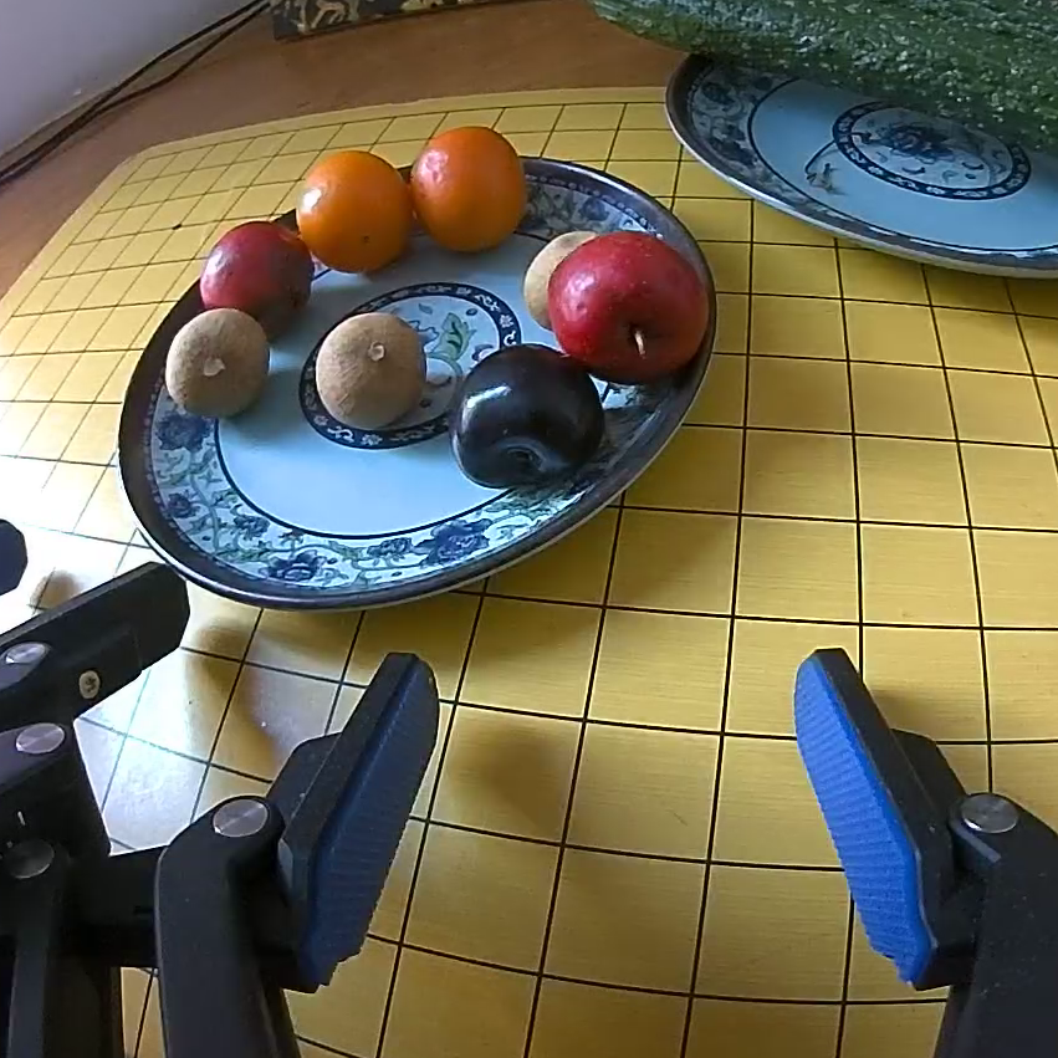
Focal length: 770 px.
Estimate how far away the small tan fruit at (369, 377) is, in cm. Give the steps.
True span ~ 2.5 cm
Edges: (369, 313), (369, 429)
Apparent span = 429 - 313 = 116 px
Distance from the camera = focal length * true span / apparent span = 770 * 2.5 / 116 = 16.6 cm
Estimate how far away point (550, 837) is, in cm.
11.5
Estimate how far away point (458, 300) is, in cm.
19.2
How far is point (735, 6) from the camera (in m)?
0.208
